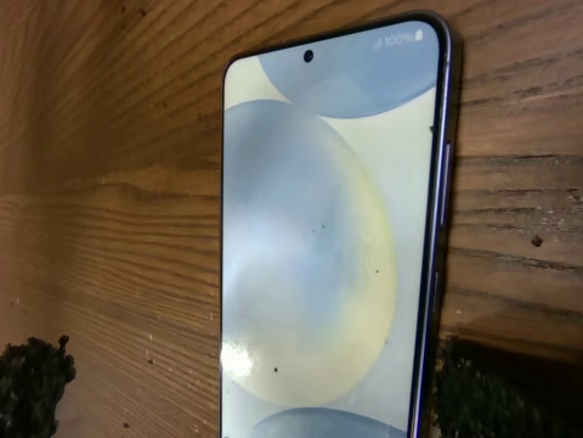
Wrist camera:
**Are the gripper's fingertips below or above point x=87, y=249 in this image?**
Below.

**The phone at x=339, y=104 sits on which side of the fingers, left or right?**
Right.

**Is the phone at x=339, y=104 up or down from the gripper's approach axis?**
Up.

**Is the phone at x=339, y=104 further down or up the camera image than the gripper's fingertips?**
Up.

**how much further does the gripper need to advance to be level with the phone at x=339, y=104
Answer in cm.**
Approx. 4 cm.

